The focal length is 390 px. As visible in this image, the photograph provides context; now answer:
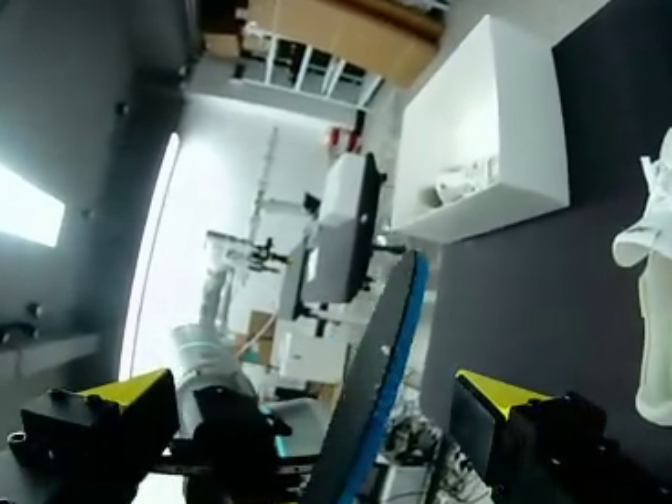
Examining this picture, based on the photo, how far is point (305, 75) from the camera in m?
4.800

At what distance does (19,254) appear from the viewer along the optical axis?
2620mm

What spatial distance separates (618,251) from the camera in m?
0.247

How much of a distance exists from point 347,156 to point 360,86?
358.4 cm

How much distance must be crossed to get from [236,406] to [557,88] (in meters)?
0.637

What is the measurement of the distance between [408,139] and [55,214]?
7.296 ft

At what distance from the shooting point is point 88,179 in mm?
3758

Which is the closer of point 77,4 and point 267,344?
point 77,4

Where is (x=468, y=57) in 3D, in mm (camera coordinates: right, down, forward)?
(237, -340, 593)

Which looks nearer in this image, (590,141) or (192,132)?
(590,141)

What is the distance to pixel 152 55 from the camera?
4.182 metres

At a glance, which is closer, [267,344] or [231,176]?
[267,344]

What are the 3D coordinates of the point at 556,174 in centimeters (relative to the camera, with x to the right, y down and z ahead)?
(31.9, -10.9, 48.6)

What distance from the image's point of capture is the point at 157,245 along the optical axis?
175.42 inches

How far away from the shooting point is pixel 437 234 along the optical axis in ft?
2.520

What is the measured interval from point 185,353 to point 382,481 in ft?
5.832

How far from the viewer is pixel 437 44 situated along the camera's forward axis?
120.53 inches

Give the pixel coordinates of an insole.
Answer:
(357,420)
